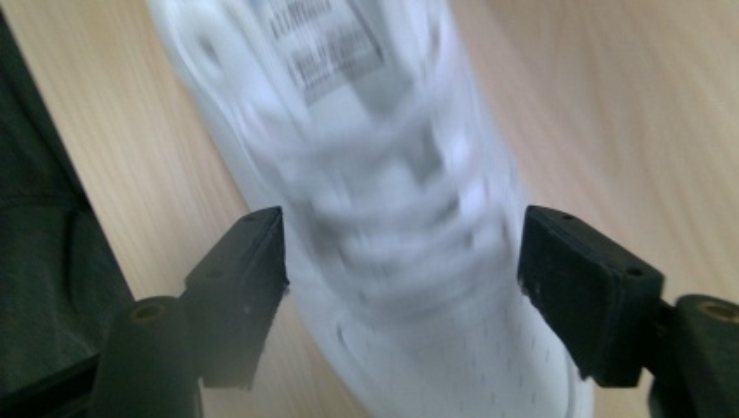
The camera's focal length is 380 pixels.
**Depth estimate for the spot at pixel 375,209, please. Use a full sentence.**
The z-distance from the camera to the spot at pixel 375,209 is 16.2 centimetres.

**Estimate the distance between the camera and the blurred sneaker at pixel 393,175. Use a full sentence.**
The blurred sneaker at pixel 393,175 appears at a camera distance of 16.2 centimetres.

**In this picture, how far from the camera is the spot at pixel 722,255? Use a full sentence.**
Relative to the camera, the spot at pixel 722,255 sits at a depth of 17.5 centimetres.

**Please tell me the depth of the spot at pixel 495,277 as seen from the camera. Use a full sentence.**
Relative to the camera, the spot at pixel 495,277 sits at a depth of 17.2 centimetres.

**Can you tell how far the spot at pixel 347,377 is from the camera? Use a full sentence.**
The spot at pixel 347,377 sits 18.4 centimetres from the camera.

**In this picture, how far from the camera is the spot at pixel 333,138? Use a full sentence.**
The estimated depth of the spot at pixel 333,138 from the camera is 15.7 centimetres.

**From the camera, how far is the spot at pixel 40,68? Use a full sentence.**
From the viewpoint of this photo, the spot at pixel 40,68 is 19.4 centimetres away.

